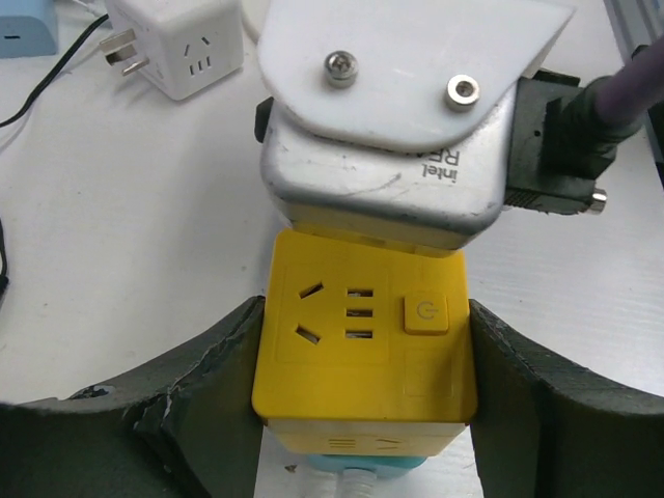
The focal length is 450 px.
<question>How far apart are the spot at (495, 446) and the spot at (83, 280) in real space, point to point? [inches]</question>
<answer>Around 9.5 in</answer>
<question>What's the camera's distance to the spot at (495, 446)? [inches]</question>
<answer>Around 4.0 in</answer>
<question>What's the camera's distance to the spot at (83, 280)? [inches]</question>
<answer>Around 10.4 in</answer>
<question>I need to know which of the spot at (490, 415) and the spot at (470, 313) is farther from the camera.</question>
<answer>The spot at (470, 313)</answer>
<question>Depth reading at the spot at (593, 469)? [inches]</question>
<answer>Around 2.2 in</answer>
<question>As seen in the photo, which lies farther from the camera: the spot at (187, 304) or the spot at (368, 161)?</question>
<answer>The spot at (187, 304)</answer>
